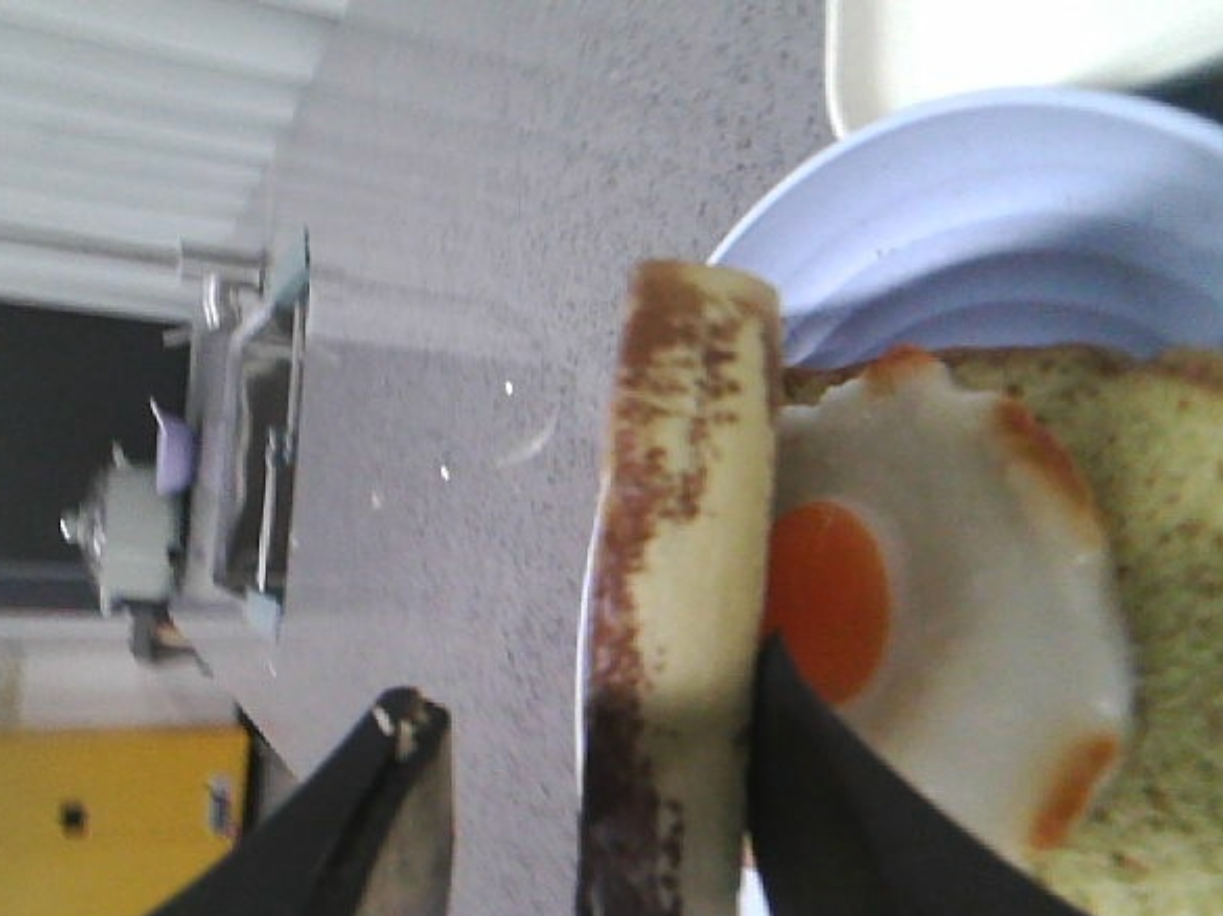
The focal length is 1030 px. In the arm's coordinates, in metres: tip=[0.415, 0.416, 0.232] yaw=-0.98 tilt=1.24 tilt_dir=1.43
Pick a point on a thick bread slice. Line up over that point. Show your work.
Thick bread slice: pixel (686, 500)
Going straight down, the gripper lands at: (1093, 766)
Error right in the image ≈ 0.019 m (measured in the arm's xy plane; from this camera angle, the point appears left of the landing spot)
Error up in the image ≈ 0.026 m
Image right, in the arm's axes = (cos(yaw), sin(yaw)) = (cos(-0.98), sin(-0.98)) = (0.557, -0.830)
Image up, in the arm's axes = (-sin(yaw), cos(yaw)) = (0.830, 0.557)
Move = error right × image right + error up × image up = 0.019 × (0.557, -0.830) + 0.026 × (0.830, 0.557) = (0.032, -0.001) m
Goal = tip + move = (0.415, 0.416) + (0.032, -0.001) = (0.447, 0.415) m
Distance to move = √(0.032² + (-0.001)²) = 0.032 m
Already lined up (within 0.02 m)? 0.032 ≥ 0.02, so no
